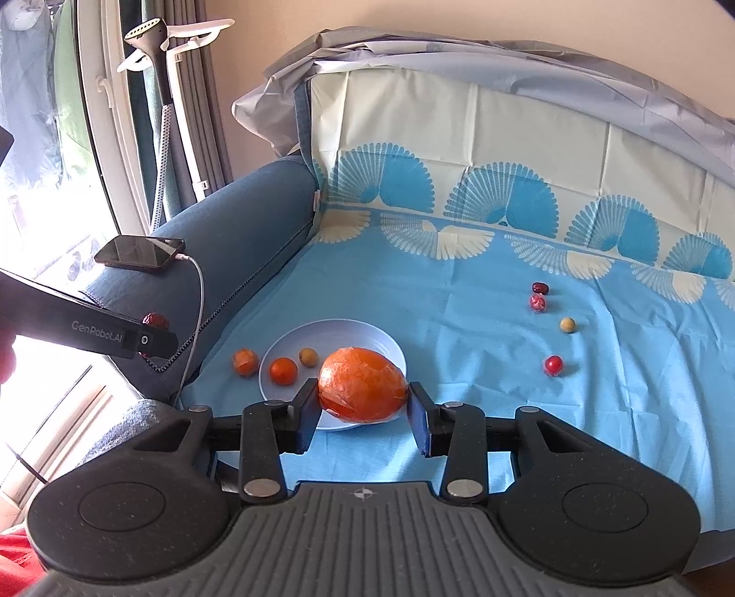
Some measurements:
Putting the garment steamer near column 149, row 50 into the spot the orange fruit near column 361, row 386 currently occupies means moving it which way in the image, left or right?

Right

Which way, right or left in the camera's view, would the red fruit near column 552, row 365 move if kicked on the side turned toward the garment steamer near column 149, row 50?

Right

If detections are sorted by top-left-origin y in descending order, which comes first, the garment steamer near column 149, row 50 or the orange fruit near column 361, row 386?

The orange fruit

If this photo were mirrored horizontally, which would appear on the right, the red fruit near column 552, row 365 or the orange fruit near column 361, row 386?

The orange fruit

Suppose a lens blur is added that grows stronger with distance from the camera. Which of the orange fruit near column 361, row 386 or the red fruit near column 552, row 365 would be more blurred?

The red fruit

